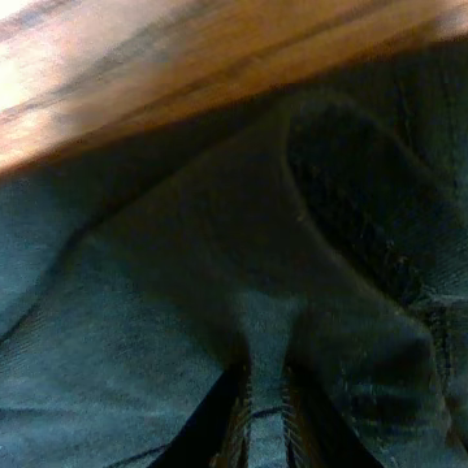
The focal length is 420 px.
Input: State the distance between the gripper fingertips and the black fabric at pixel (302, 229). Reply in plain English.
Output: The black fabric at pixel (302, 229) lies roughly 3.8 centimeters from the fingertips.
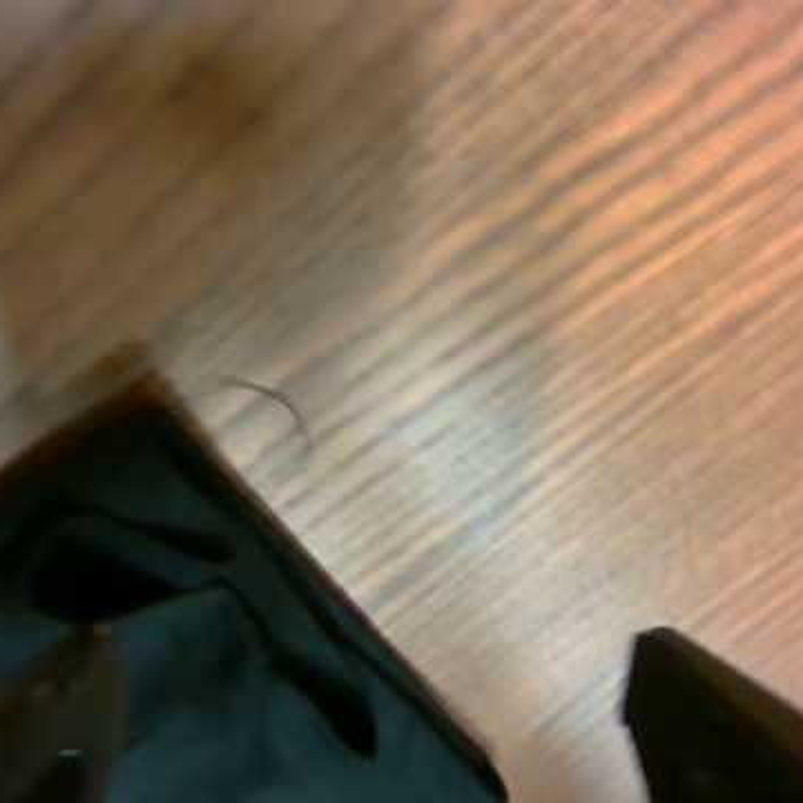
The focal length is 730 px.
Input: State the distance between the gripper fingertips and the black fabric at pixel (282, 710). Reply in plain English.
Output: The black fabric at pixel (282, 710) lies roughly 11.6 centimeters from the fingertips.
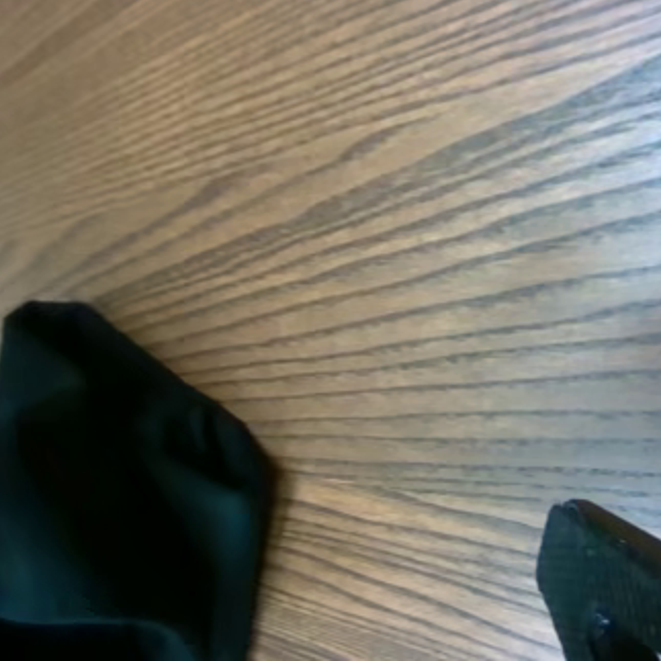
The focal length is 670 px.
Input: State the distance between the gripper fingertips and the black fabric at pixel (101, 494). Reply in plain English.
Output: The black fabric at pixel (101, 494) lies roughly 16.6 centimeters from the fingertips.
